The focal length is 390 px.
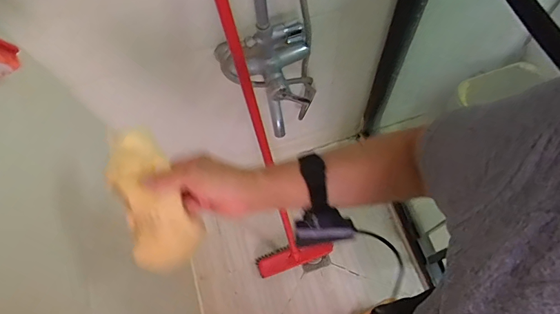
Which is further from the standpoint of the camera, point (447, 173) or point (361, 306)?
point (361, 306)

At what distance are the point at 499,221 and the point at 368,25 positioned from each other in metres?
0.793

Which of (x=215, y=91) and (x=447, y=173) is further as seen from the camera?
(x=215, y=91)

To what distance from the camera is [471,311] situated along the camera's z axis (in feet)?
0.834

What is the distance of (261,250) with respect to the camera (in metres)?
1.358

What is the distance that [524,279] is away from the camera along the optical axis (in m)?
0.225

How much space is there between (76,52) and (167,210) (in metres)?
0.473

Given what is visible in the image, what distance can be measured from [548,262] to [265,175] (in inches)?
11.11

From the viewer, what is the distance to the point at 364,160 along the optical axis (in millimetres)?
431

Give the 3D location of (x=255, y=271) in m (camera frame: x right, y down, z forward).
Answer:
(-0.085, 0.398, 1.349)

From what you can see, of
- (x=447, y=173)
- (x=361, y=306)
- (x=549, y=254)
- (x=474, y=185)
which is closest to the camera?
(x=549, y=254)

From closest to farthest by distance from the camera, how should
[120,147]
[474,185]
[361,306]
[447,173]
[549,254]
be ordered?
[549,254]
[474,185]
[447,173]
[120,147]
[361,306]

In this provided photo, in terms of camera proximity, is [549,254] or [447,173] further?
[447,173]

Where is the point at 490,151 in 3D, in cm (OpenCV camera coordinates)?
(14.8, -0.4, 27.3)

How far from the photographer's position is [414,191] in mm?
435

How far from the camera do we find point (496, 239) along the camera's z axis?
9.55 inches

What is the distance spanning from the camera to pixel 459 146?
316mm

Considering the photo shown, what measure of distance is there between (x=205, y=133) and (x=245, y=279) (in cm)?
56.2

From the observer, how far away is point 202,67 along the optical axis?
90.6cm

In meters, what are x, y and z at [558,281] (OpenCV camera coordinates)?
(0.149, 0.067, 0.208)

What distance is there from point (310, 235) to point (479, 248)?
21.6cm

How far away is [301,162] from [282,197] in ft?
0.155

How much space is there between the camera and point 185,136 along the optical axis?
1049mm
